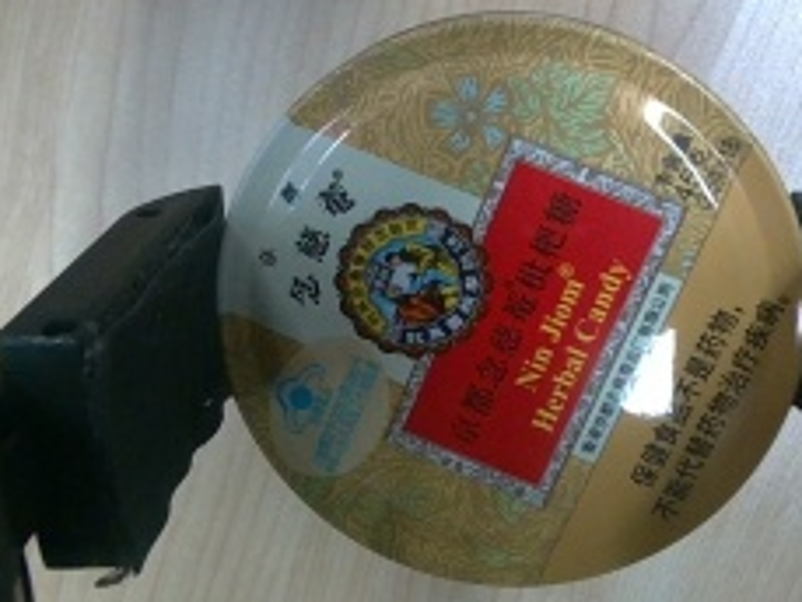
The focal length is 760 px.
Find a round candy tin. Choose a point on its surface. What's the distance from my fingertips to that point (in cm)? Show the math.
Where the fingertips would meet: at (495, 264), depth ≈ 11.4 cm
Round candy tin: at (516, 264), depth ≈ 8.5 cm
Ahead = object depth − fingertip depth = 8.5 − 11.4 = -2.9 cm
Right of the fingertips ≈ 0.0 cm
Down from the fingertips ≈ -0.2 cm
Distance = √(ahead² + right² + down²) = √((-2.9)² + 0.0² + (-0.2)²) = 2.9 cm
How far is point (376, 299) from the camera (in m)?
0.09
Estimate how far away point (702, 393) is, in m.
0.09
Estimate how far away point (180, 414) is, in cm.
8.2
